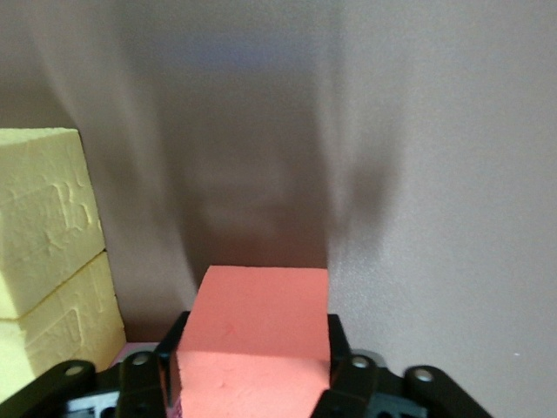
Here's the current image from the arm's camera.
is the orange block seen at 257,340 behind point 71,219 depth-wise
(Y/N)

N

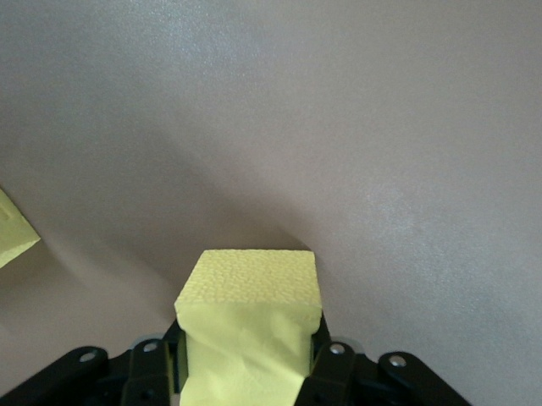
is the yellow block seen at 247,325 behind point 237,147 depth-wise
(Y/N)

N

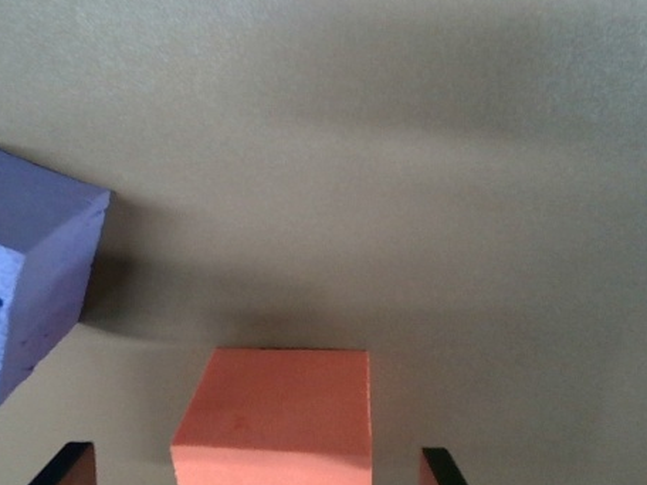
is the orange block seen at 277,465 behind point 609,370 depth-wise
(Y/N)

N

